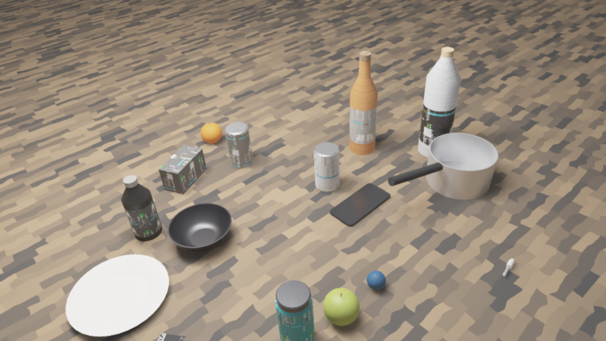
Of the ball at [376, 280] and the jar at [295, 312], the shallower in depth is the jar.
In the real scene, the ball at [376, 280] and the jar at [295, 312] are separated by 23 centimeters, point to point.
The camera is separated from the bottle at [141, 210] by 105 centimeters.
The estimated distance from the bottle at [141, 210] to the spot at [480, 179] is 82 centimeters.
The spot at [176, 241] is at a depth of 106 centimeters.
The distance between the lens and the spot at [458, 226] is 110 centimeters.
